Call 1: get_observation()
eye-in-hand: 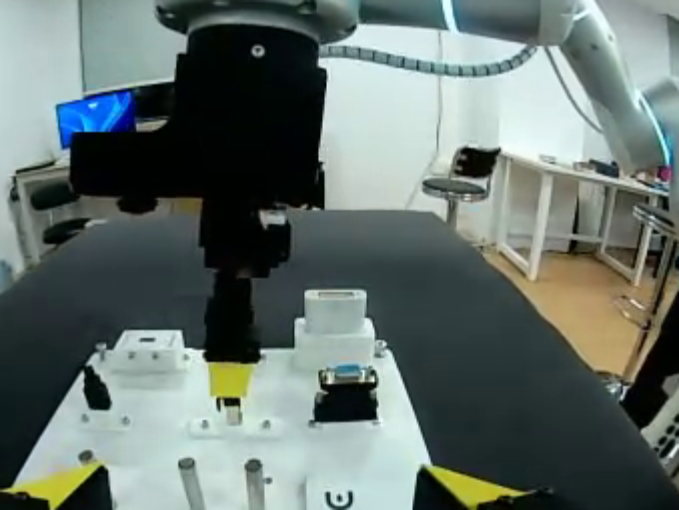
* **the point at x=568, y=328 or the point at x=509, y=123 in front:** the point at x=568, y=328
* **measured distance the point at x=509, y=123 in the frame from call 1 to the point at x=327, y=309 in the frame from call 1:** 9.7ft
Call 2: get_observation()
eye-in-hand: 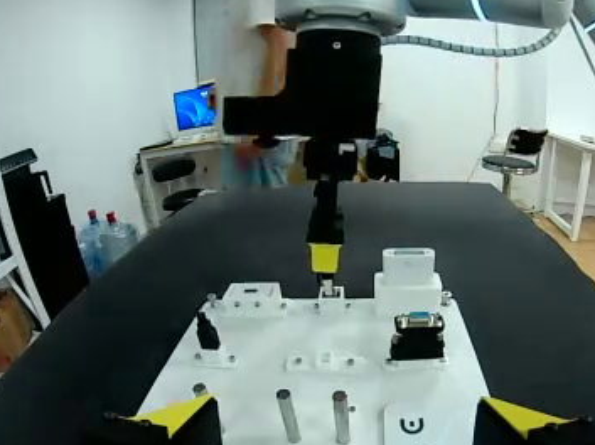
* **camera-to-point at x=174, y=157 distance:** 9.0ft
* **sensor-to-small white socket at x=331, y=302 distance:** 1.0ft
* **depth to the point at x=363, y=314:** 1.0ft
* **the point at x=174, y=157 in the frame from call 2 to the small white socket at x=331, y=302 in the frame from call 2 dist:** 8.9ft
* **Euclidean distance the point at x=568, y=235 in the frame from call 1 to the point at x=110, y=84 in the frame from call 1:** 12.5ft
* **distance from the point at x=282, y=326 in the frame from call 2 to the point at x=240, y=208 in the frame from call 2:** 1.4ft
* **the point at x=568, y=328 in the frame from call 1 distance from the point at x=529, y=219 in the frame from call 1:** 3.9ft
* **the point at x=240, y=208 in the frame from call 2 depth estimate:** 2.3ft
